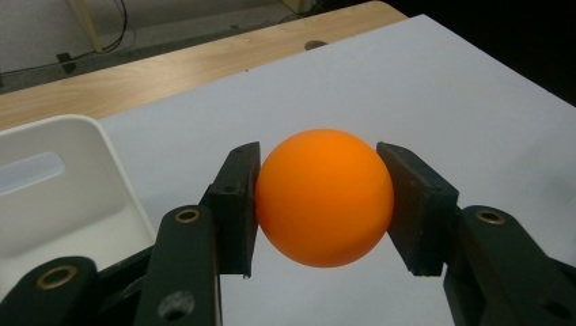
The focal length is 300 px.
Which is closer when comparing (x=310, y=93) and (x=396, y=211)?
(x=396, y=211)

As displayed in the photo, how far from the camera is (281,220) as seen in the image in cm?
8.2

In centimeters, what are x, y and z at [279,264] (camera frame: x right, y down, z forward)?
(-0.6, 8.2, 23.7)

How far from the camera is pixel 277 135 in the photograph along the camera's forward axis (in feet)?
1.050

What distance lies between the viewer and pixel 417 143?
345mm

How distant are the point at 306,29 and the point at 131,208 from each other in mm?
403

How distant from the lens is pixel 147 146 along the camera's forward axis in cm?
28.8

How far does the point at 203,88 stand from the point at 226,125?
0.209 feet

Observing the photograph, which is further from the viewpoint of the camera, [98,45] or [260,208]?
[98,45]

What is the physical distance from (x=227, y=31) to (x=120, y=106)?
141.4cm

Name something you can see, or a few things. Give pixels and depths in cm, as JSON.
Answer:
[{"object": "orange ball", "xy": [325, 197], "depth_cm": 7.8}, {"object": "white tray", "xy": [61, 197], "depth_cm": 20.4}]

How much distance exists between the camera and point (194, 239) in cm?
6.3

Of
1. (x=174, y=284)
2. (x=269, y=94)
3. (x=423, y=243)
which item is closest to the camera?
(x=174, y=284)

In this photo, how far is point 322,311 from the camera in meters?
0.221

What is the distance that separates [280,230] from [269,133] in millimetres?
242

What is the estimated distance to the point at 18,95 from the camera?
1.059 feet

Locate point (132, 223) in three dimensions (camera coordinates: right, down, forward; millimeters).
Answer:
(-124, 49, 235)

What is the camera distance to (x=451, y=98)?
0.408 meters
